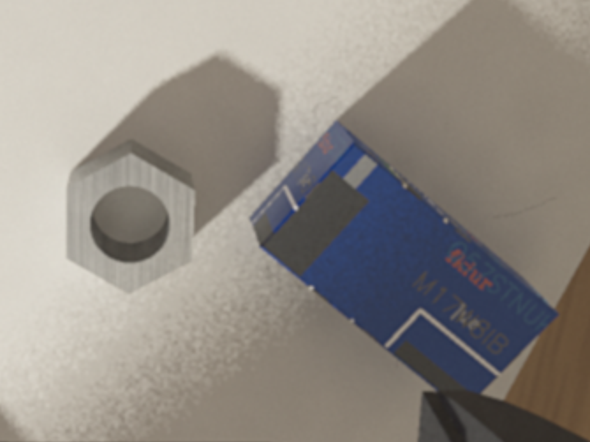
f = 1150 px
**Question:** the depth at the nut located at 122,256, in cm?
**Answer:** 35.4 cm

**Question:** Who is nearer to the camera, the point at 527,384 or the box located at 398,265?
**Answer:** the box located at 398,265

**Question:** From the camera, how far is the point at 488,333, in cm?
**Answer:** 35.7 cm

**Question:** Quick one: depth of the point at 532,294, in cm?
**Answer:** 35.6 cm

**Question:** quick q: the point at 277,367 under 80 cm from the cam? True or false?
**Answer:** true

